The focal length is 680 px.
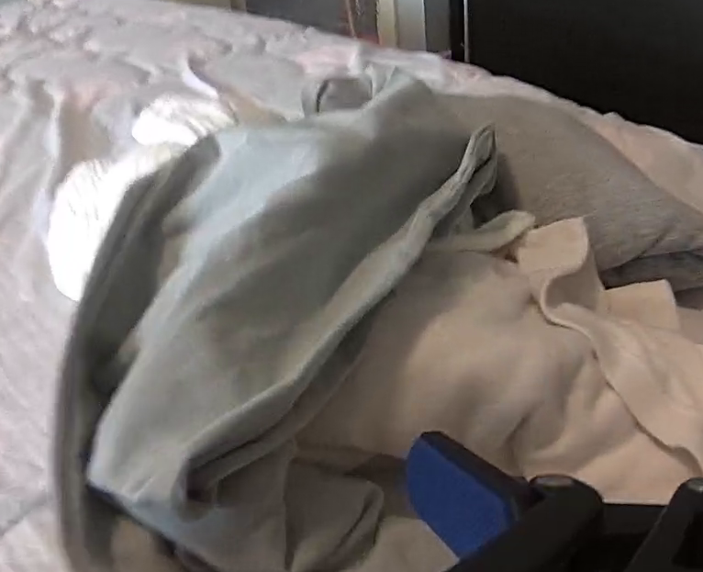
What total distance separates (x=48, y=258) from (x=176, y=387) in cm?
28.9

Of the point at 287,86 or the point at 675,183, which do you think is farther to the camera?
the point at 287,86

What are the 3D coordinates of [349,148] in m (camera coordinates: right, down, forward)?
(0.000, -0.056, 0.280)

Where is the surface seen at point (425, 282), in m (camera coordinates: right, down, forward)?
(0.031, -0.001, 0.285)

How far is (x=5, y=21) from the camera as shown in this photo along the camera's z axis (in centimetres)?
105.8

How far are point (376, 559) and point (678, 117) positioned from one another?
5.033 ft

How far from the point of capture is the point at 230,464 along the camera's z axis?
20.1 centimetres

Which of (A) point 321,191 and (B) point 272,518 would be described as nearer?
(B) point 272,518

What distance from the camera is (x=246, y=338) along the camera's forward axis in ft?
0.729

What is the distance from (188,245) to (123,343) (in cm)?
4.7

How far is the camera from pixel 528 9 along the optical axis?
1627mm

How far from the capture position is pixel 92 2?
1.066 metres

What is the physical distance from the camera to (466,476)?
0.116 metres

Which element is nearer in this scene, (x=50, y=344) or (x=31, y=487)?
(x=31, y=487)

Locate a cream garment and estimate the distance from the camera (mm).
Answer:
[555, 353], 268 mm

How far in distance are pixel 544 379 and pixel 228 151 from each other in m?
0.167

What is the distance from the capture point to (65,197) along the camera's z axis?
469 mm

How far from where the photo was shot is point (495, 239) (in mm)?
353
